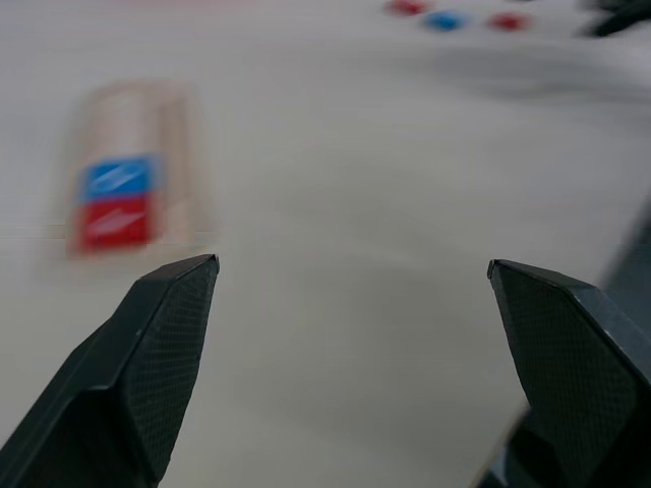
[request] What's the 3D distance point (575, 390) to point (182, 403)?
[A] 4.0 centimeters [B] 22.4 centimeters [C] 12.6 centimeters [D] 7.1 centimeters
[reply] D
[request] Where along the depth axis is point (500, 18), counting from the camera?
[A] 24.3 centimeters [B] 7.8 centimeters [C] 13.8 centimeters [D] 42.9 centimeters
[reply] D
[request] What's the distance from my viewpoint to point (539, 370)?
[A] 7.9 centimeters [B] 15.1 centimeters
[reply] A
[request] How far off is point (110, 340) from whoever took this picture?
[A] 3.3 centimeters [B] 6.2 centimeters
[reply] B
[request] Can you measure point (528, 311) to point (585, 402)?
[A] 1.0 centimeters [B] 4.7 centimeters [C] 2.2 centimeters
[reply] C
